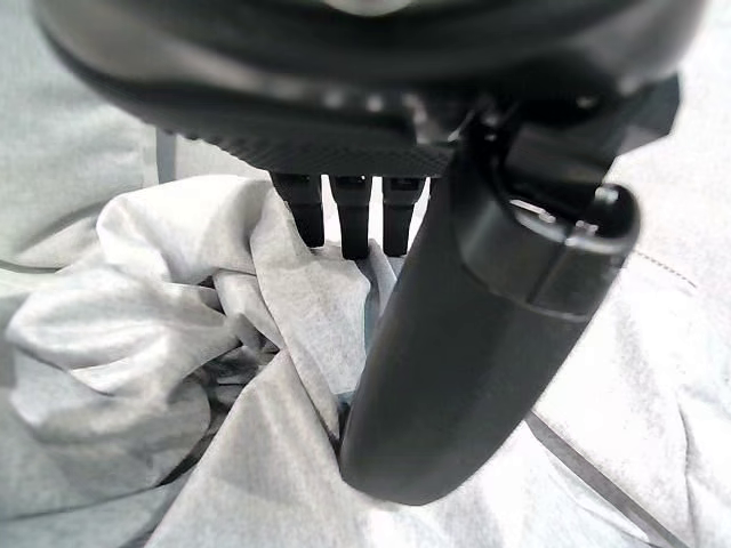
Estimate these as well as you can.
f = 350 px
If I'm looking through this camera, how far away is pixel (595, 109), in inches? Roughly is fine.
2 in, roughly.

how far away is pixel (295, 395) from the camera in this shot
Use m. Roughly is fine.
I'd say 0.10 m.

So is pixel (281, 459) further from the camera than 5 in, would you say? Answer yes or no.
no

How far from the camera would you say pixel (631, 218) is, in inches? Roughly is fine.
2 in from the camera.

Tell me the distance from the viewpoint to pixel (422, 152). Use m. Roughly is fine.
The camera is 0.06 m from pixel (422, 152).

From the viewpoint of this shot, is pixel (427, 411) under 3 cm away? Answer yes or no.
no

